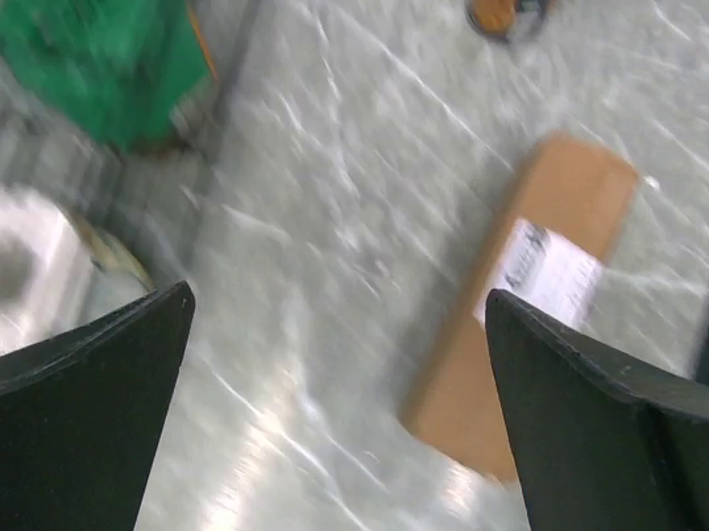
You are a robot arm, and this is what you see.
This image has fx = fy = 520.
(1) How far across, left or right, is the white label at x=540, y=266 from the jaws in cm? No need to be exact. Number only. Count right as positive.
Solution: 13
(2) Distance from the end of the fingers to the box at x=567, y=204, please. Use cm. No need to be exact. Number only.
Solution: 25
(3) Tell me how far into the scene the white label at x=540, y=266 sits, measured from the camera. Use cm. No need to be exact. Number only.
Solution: 34
